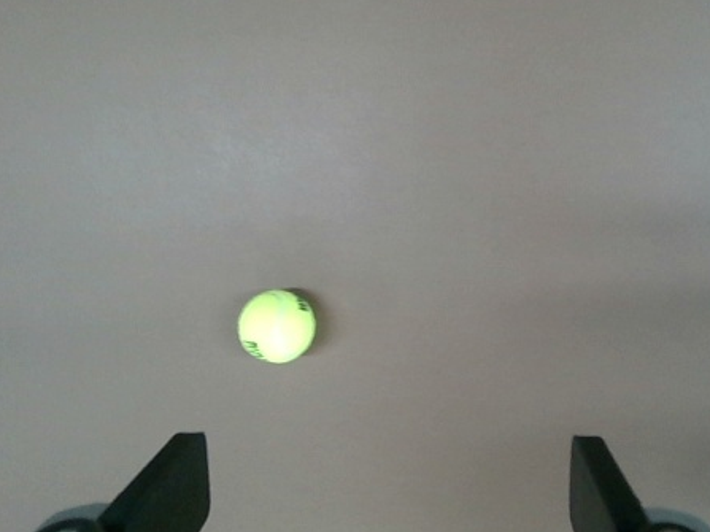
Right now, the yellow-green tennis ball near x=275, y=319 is 0.412 metres from the gripper tips.
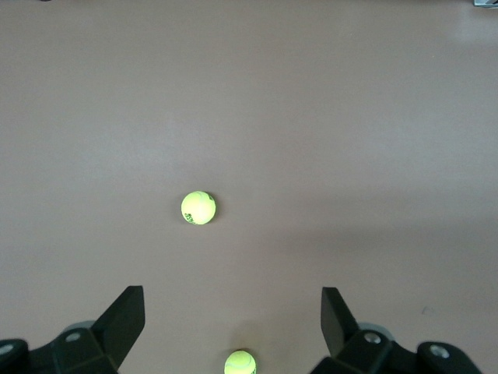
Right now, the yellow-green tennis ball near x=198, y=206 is 0.439 metres from the gripper tips.
